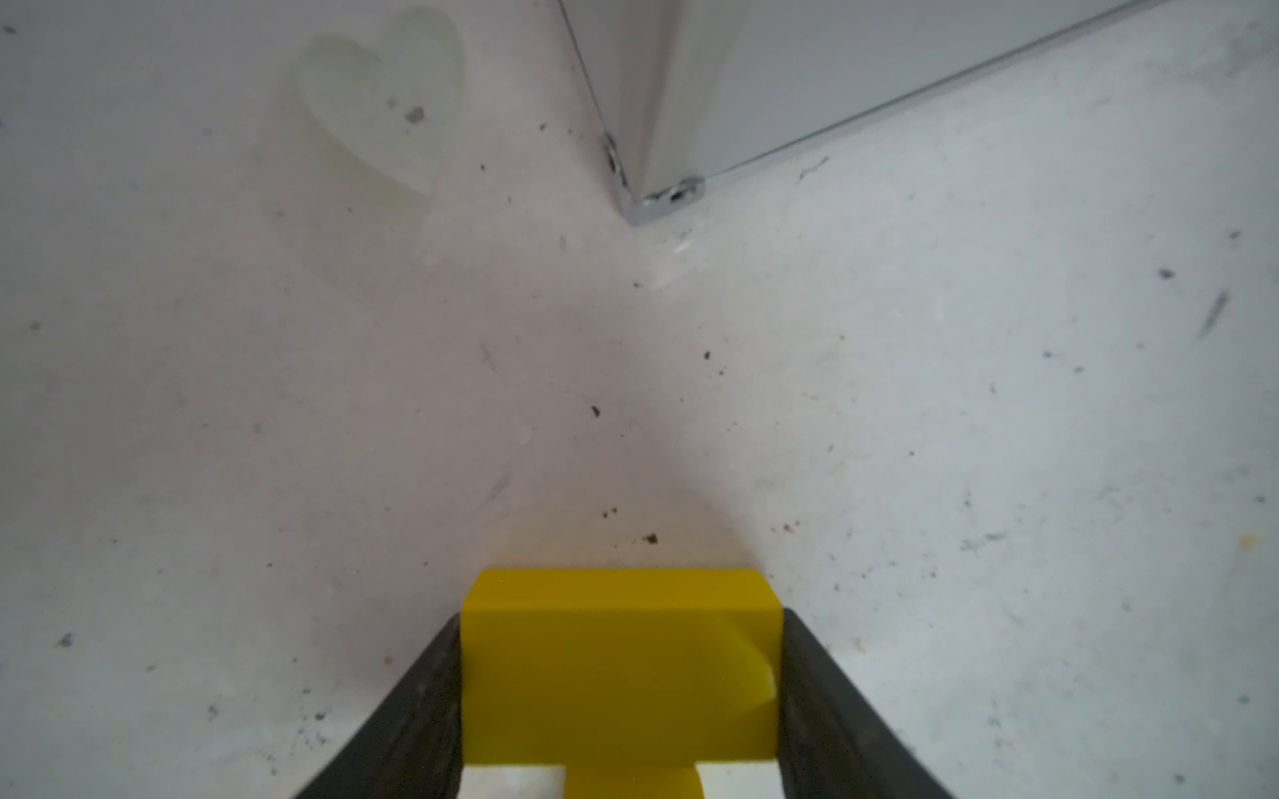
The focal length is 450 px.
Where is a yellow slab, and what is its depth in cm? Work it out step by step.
Location: (623, 667)
Opposite edges: (462, 669), (779, 669)
Span in pixels = 779 − 462 = 317 px
Physical span ≈ 5.9 cm
Distance = focal length × physical span ÷ span in pixels = 450 × 5.9 ÷ 317 = 8.4 cm
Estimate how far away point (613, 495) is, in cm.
9.7
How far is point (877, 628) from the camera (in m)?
0.101
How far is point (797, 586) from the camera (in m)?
0.100
